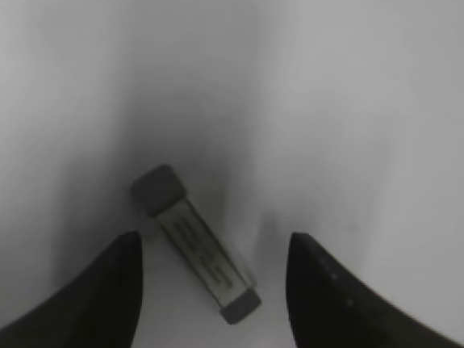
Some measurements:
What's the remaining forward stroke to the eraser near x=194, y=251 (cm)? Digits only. 2.0
